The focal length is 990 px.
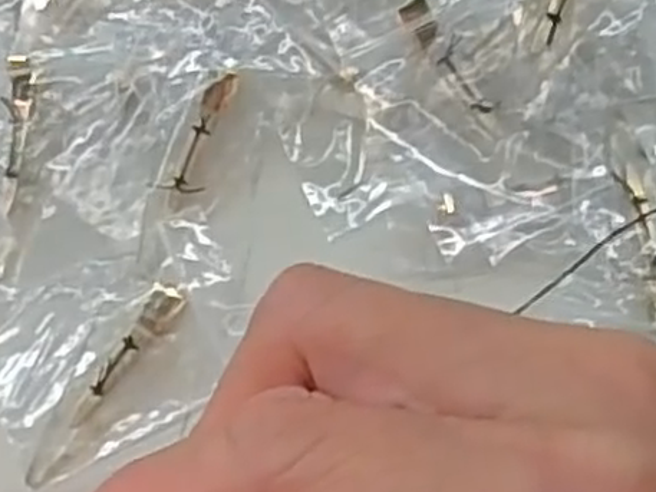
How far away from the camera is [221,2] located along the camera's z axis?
0.269 meters

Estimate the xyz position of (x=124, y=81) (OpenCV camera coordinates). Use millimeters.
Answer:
(-56, -45, 272)

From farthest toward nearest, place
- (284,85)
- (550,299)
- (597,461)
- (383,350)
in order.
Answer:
(284,85), (550,299), (383,350), (597,461)

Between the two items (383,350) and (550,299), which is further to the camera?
(550,299)

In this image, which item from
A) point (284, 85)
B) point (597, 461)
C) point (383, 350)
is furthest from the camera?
point (284, 85)

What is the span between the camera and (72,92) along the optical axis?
0.897 feet

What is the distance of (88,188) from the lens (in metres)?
0.272

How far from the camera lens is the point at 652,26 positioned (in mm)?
260

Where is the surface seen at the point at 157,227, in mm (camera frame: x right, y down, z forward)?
(-46, -5, 268)

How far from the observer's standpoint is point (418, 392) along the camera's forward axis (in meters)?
0.144

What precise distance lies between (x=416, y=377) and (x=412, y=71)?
135 mm

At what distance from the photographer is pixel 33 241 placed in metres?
0.273

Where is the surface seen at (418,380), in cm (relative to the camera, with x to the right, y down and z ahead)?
(1.3, 1.9, 14.4)

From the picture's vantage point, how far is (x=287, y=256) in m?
0.269

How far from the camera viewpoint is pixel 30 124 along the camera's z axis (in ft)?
0.898

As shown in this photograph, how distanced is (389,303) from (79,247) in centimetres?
14.6

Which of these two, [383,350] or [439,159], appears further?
[439,159]

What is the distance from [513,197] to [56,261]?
0.124 meters

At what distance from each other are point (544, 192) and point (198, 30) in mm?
104

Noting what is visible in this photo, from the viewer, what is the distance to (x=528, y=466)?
123 millimetres

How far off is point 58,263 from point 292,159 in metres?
0.069

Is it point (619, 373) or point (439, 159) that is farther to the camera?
point (439, 159)

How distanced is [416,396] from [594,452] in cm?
2.9
